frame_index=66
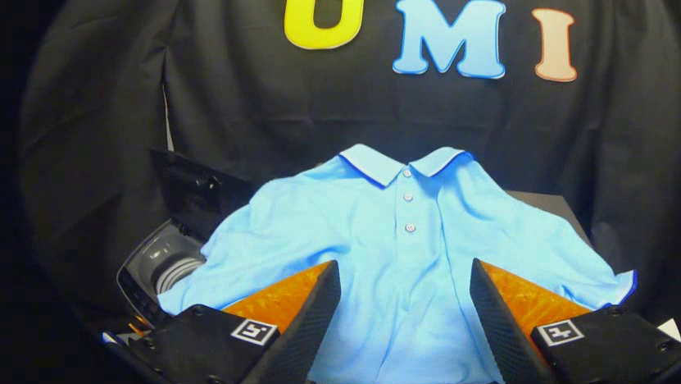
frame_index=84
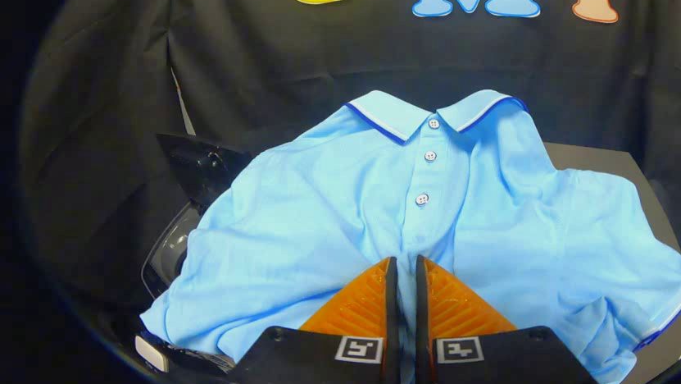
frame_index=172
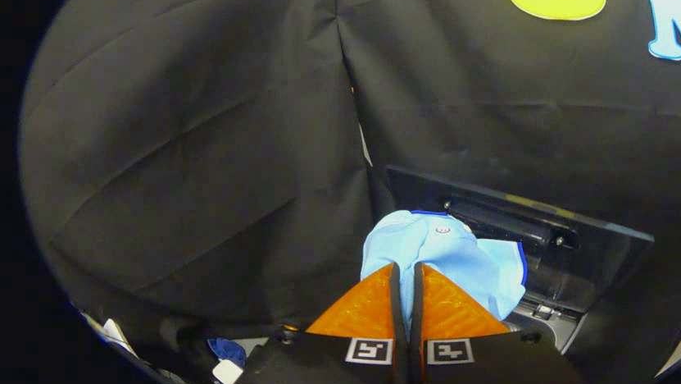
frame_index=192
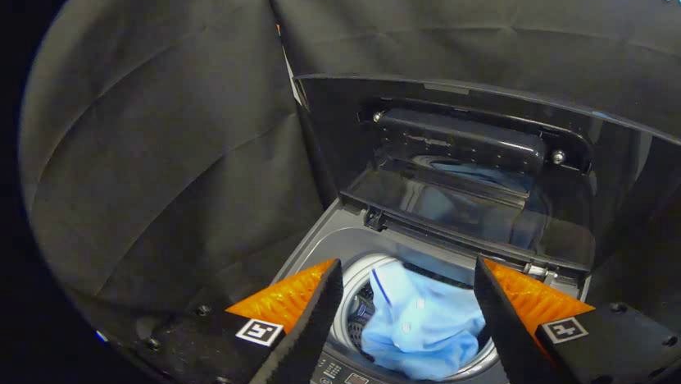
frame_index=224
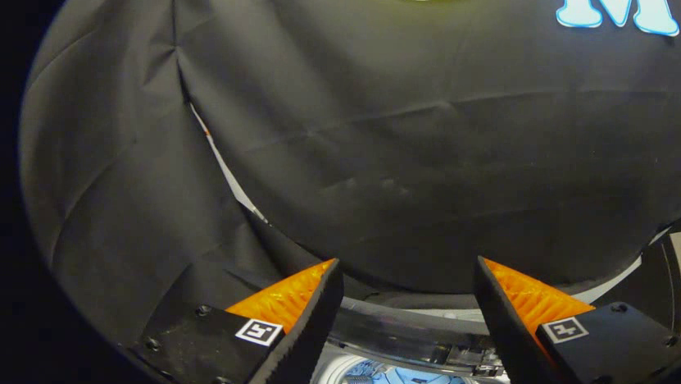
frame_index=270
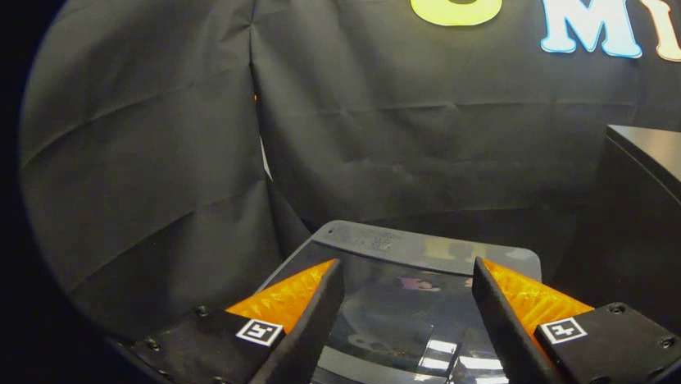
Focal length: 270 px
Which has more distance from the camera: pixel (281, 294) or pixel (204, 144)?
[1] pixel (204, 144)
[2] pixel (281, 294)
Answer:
1
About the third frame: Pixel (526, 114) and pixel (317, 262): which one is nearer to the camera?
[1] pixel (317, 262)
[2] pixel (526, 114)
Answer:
2
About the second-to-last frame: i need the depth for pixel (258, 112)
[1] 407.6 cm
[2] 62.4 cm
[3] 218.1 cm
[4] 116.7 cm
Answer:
2
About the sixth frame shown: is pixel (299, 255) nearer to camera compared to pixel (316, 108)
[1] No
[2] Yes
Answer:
2
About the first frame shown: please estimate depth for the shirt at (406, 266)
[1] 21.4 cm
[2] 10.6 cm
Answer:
1
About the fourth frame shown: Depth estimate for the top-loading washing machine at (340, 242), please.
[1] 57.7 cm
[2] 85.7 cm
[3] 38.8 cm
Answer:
3
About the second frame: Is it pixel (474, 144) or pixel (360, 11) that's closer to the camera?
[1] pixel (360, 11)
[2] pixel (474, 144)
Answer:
2
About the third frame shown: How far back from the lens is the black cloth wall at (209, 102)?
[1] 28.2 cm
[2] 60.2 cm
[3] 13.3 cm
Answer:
2
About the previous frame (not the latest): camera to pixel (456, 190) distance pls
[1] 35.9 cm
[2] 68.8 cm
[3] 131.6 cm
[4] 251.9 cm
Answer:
2
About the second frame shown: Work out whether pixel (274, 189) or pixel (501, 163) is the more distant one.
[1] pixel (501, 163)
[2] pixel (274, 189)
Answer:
2
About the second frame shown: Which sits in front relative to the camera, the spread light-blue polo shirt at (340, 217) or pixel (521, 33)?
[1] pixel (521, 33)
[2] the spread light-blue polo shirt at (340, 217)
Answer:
2
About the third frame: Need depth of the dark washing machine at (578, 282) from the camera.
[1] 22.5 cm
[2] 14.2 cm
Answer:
1
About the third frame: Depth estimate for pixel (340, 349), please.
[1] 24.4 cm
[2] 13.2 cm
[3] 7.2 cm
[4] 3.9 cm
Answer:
3
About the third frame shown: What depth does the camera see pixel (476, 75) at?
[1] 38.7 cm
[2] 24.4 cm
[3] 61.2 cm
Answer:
3
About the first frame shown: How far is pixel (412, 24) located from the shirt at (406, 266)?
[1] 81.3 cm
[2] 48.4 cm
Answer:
1
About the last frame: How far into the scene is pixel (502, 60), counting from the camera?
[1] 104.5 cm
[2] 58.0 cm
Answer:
2
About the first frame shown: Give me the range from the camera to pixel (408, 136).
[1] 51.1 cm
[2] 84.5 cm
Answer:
2
